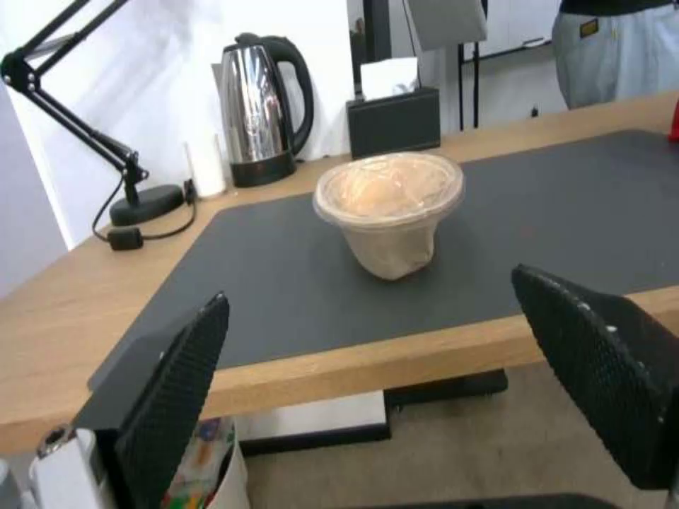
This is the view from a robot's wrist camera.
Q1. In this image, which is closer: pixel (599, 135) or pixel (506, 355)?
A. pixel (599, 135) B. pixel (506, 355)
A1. B

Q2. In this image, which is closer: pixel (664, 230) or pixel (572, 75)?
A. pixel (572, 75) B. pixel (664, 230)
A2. B

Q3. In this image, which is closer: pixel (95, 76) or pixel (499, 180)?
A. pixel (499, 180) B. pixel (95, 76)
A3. A

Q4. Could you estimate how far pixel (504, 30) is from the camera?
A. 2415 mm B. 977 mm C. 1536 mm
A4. A

